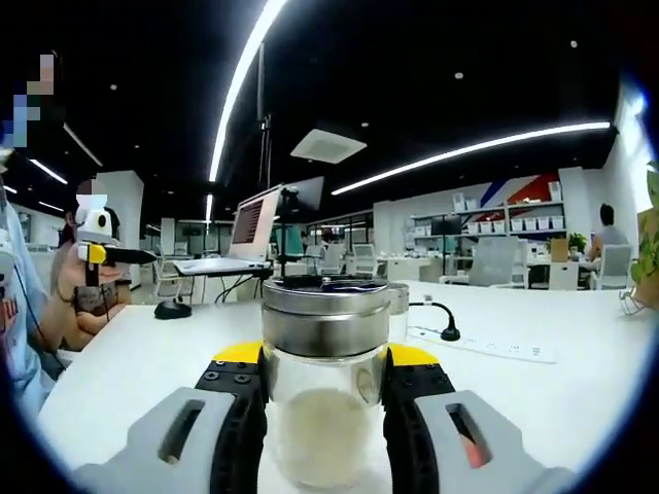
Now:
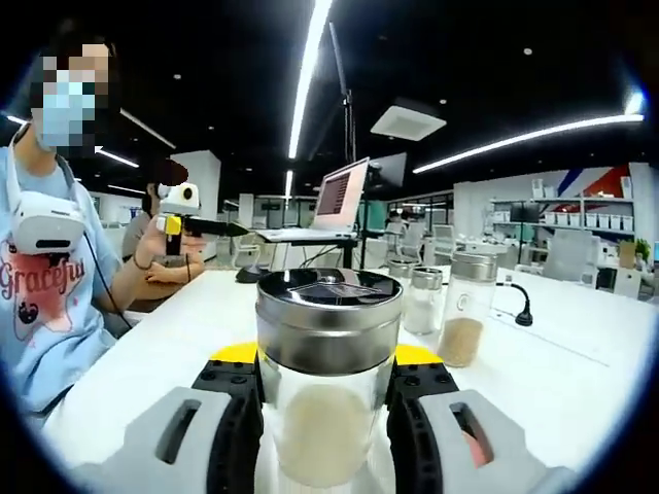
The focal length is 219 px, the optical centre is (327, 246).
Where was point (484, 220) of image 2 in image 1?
[405, 236]
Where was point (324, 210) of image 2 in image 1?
[238, 239]
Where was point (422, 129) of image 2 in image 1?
[342, 152]
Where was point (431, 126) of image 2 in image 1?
[351, 148]
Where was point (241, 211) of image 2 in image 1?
[163, 236]
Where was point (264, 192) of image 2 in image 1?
[185, 217]
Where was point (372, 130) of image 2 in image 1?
[292, 153]
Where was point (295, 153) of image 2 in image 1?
[215, 177]
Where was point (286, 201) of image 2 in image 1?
[207, 225]
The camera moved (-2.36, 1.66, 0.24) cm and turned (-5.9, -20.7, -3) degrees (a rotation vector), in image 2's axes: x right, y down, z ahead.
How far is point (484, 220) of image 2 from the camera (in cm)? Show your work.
Same point in image 1: (405, 236)
Lens distortion: too large to triangulate
Depth ≈ 402.8 cm
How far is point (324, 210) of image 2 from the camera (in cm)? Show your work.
Same point in image 1: (238, 239)
Lens distortion: small
With the camera's turn undone = (238, 239) rotated by (5.9, 20.7, 3) degrees = (322, 215)
Parallax in y = 215 − 210 = 5 px, too small to triangulate
Depth ≈ 85.3 cm
